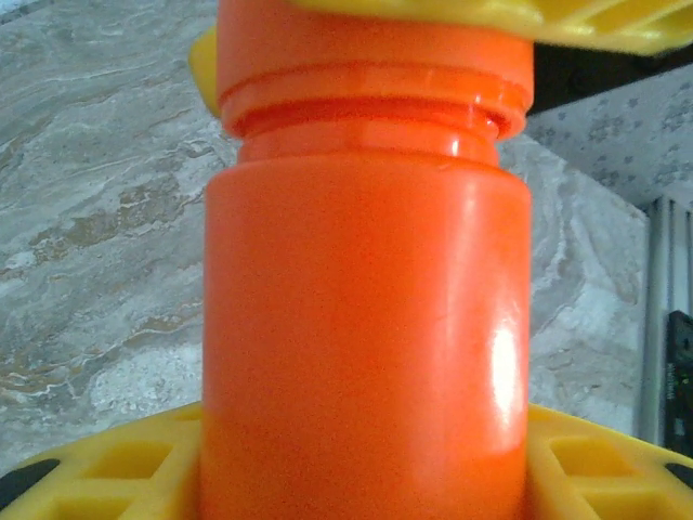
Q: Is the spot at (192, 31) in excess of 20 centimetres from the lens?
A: Yes.
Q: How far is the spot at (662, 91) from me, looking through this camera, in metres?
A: About 0.535 metres.
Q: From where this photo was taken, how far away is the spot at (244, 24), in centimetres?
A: Somewhere near 5.5 centimetres.
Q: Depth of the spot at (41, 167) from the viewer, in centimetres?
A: It's 33.6 centimetres away.
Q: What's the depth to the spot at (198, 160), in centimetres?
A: About 38.8 centimetres.
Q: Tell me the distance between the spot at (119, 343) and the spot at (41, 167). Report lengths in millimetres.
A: Estimated: 164 millimetres.
